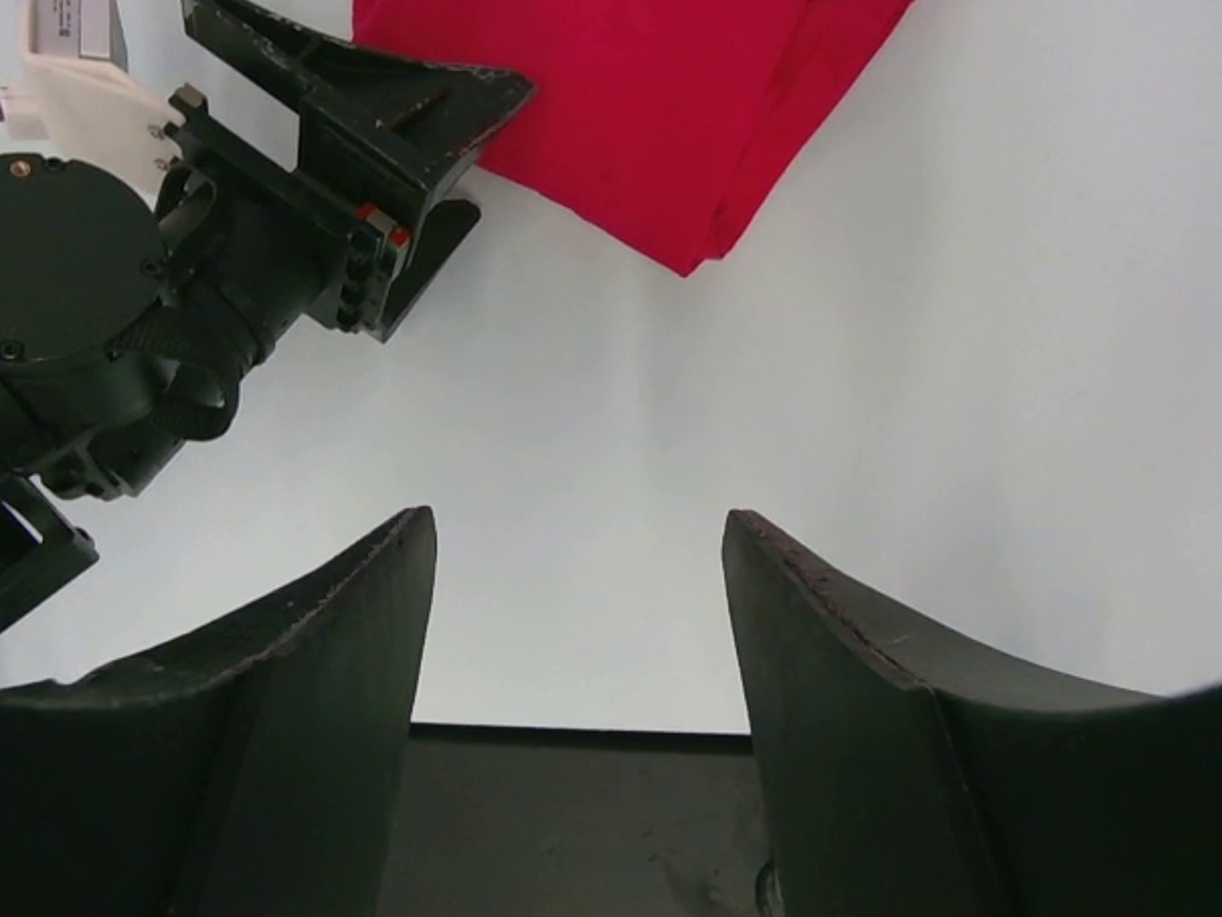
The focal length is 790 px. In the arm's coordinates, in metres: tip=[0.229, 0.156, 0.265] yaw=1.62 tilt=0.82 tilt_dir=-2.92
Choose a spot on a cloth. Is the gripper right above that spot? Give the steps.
Cloth: pixel (688, 65)
Spot straight below the gripper: (675, 428)
Error right in the image ≈ 0.009 m
Error up in the image ≈ 0.158 m
Image right, in the arm's axes = (cos(yaw), sin(yaw)) = (cos(1.62), sin(1.62)) = (-0.049, 0.999)
Image up, in the arm's axes = (-sin(yaw), cos(yaw)) = (-0.999, -0.049)
Move = error right × image right + error up × image up = 0.009 × (-0.049, 0.999) + 0.158 × (-0.999, -0.049) = (-0.158, 0.001) m
Goal = tip + move = (0.229, 0.156) + (-0.158, 0.001) = (0.071, 0.157) m
Length of the move = √((-0.158)² + 0.001²) = 0.158 m
Lined up (within 0.02 m)? 0.158 ≥ 0.02, so no
